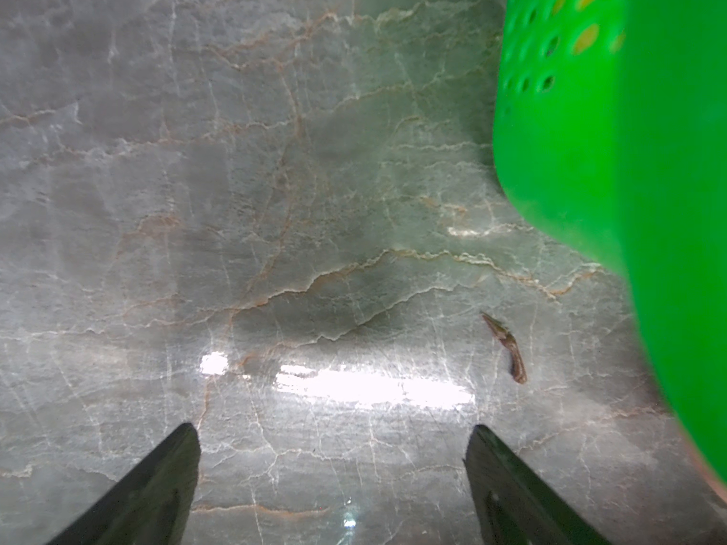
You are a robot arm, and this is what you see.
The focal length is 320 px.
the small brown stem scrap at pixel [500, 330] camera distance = 126 mm
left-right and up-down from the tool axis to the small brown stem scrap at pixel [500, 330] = right: 68 mm, up: 8 mm
